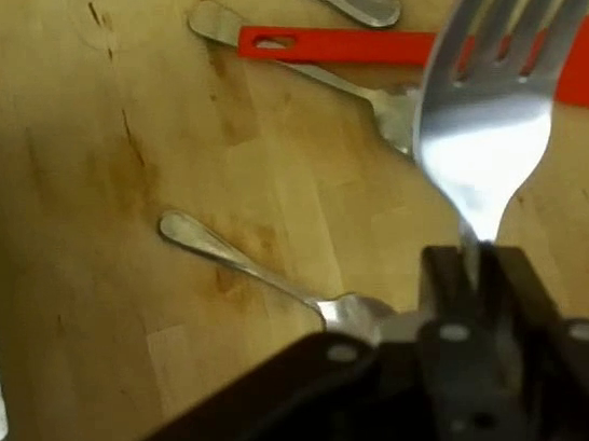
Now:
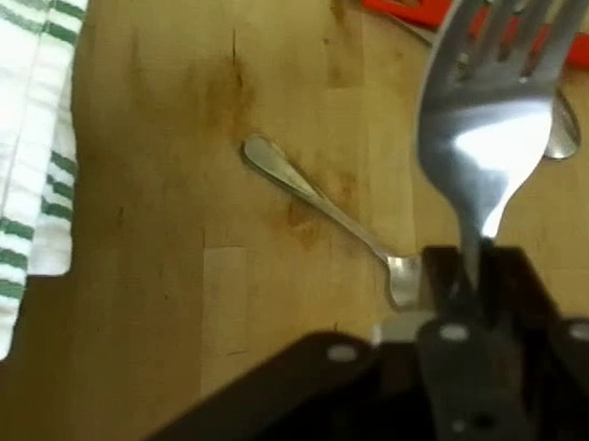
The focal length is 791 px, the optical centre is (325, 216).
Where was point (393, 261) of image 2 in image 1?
[324, 306]
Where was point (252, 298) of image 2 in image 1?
[202, 371]
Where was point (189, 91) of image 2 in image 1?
[94, 181]
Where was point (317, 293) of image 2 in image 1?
[262, 353]
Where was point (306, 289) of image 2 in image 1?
[251, 351]
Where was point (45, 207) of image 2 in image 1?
out of view
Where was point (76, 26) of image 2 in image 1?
out of view
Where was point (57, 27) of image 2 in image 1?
out of view
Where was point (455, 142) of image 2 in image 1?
moved
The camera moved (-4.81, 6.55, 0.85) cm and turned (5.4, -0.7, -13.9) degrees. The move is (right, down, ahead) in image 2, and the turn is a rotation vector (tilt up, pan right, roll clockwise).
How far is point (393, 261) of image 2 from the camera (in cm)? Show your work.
Match in image 1: (324, 306)
Lens distortion: small
Corrected for the turn = (324, 306) rotated by (-5.4, 0.7, 13.9) degrees = (303, 380)
Parallax in y = 380 − 261 = 119 px
Pixels from centre = 380 − 216 = 164 px
Depth = (focal length × move down − pixels from centre × move ahead) / parallax = (791 × 6.55 − 164 × 0.85) / 119 = (5181.05 − 139.4) / 119 = 5041.65 / 119 = 42.4 cm
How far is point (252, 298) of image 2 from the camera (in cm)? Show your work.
Match in image 1: (202, 371)
Lens distortion: small
Corrected for the turn = (202, 371) rotated by (-5.4, 0.7, 13.9) degrees = (166, 415)
Parallax in y = 415 − 298 = 117 px
Pixels from centre = 415 − 216 = 199 px
Depth = (focal length × move down − pixels from centre × move ahead) / parallax = (791 × 6.55 − 199 × 0.85) / 117 = (5181.05 − 169.15) / 117 = 5011.9 / 117 = 42.8 cm
